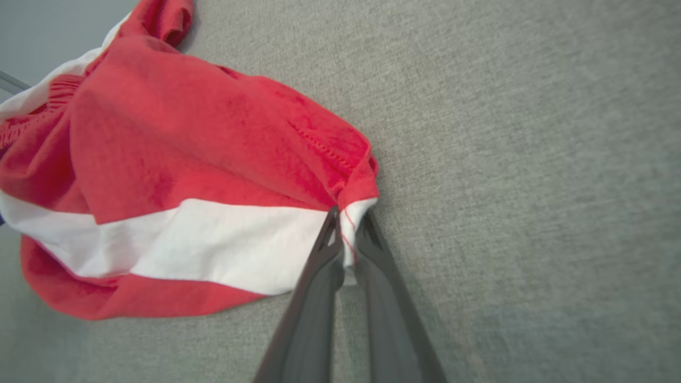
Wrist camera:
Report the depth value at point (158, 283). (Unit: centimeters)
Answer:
10.8cm.
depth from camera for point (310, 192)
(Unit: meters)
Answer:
0.102m.
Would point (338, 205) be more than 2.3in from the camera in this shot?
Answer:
Yes.
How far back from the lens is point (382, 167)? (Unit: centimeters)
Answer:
10.1cm.
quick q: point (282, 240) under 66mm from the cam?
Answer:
No.
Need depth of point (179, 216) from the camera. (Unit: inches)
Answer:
4.4in.
